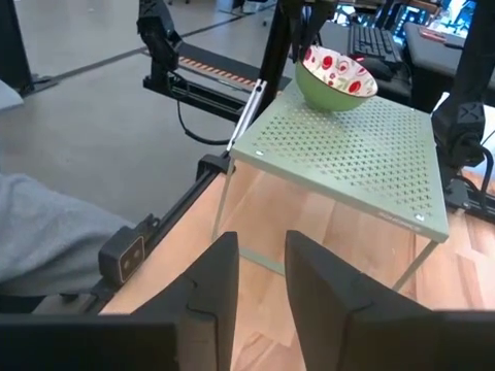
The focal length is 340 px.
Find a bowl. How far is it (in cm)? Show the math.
Location: (319, 77)
Edges: (303, 61), (360, 105)
Span in pixels = √((360 − 303)² + (105 − 61)²) = 72 px
True span ≈ 10.1 cm
Depth = focal length × true span ÷ span in pixels = 340 × 10.1 ÷ 72 = 47.7 cm
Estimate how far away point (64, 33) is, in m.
3.311
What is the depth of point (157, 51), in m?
0.715
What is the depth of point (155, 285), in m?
0.392
